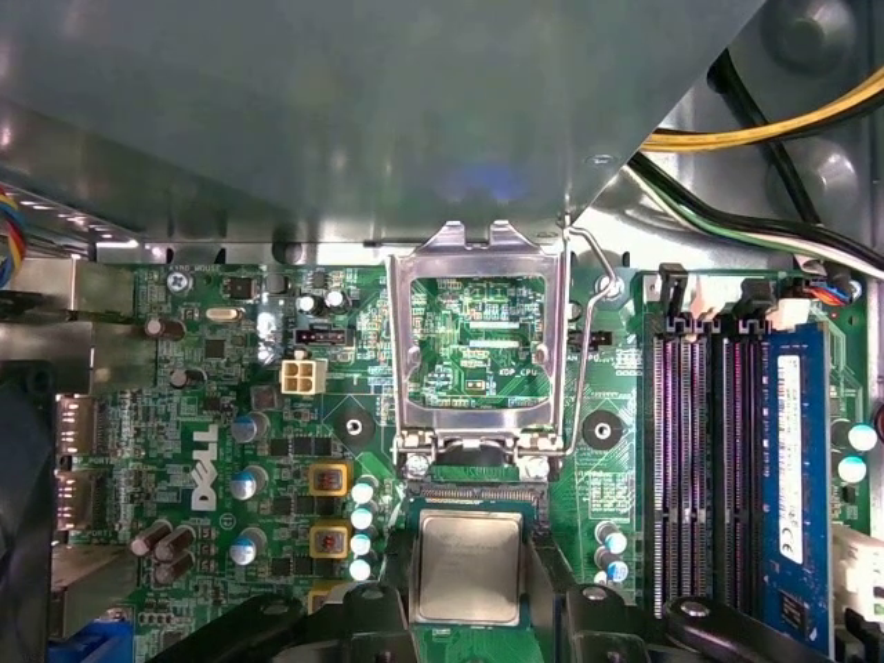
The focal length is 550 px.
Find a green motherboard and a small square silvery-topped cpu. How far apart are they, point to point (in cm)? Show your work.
Green motherboard: pixel (207, 416), depth ≈ 17.0 cm
Small square silvery-topped cpu: pixel (470, 567), depth ≈ 15.8 cm
Gap in the image plane ≈ 9.2 cm
Depth gap = 17.0 - 15.8 = 1.2 cm
Straight-line distance = sqrt(gap in the image plane^2 + depth gap^2) = sqrt(9.2^2 + 1.2^2) = 9.3 cm
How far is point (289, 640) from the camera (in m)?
0.09
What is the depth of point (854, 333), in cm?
16.6
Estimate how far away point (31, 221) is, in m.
0.15
